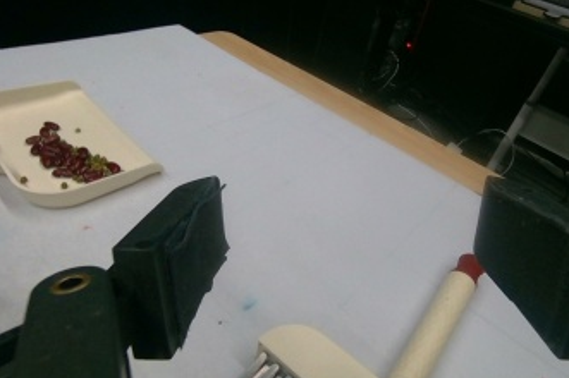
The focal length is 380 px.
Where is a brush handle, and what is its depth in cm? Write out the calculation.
Position in the image: (416, 363)
Opposite edges: (420, 323), (447, 338)
Size in pixels = √((447 − 420)² + (338 − 323)²) = 31 px
True size ≈ 2.0 cm
Depth = focal length × true size / size in pixels = 380 × 2.0 / 31 = 24.5 cm
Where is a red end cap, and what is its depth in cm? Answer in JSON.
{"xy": [466, 265], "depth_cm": 29.1}
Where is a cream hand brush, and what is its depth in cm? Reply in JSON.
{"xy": [301, 365], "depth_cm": 20.9}
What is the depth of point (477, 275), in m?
0.289
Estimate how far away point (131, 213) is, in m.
0.298
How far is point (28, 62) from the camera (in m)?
0.441
